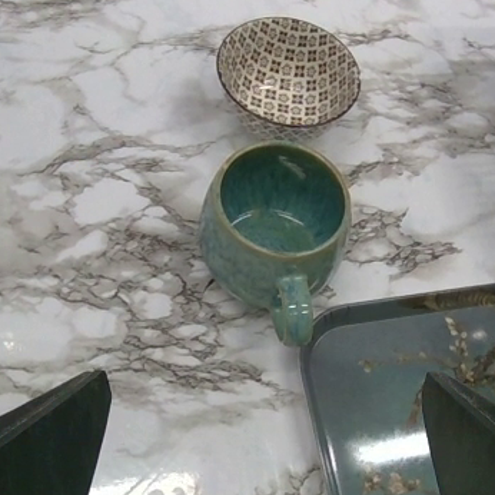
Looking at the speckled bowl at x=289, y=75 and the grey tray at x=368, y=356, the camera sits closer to the grey tray.
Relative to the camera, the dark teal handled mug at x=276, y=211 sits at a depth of 44.8 centimeters.
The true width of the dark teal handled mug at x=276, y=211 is 9.6 centimeters.
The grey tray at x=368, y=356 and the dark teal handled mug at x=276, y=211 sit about 13.6 centimeters from each other.
